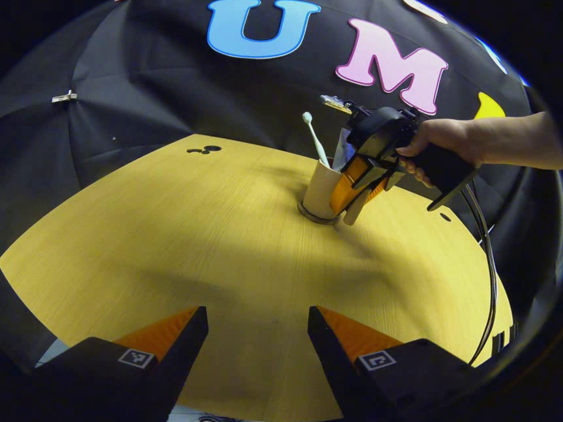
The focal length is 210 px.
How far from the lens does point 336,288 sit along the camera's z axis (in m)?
0.250

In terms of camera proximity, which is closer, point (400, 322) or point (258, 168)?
point (400, 322)

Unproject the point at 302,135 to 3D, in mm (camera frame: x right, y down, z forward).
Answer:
(71, -277, 636)

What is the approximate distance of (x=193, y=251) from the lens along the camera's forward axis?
0.244 m

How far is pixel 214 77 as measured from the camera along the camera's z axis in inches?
19.05

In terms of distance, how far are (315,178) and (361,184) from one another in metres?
0.091

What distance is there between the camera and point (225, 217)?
32.2cm

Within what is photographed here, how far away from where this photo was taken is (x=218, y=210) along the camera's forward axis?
335 millimetres

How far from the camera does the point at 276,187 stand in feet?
1.512

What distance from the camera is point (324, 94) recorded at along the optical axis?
0.516 meters

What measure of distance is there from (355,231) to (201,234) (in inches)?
10.91

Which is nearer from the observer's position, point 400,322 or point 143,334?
point 143,334

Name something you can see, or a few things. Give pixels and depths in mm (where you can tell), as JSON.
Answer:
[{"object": "white toothpaste tube", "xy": [343, 150]}, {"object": "yellow wooden table", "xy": [209, 253], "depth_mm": 249}, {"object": "dark round coaster", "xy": [315, 217], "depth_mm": 373}, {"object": "tan cup", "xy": [320, 189], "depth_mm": 350}, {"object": "pale toothbrush", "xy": [318, 145]}, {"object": "black cable", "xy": [489, 266]}]

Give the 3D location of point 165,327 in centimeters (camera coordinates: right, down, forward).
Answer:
(-6.9, 8.2, 9.4)

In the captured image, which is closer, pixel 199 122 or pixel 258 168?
pixel 258 168

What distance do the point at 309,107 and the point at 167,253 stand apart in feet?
1.897

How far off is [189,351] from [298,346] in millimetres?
125

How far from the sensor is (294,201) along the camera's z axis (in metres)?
0.424
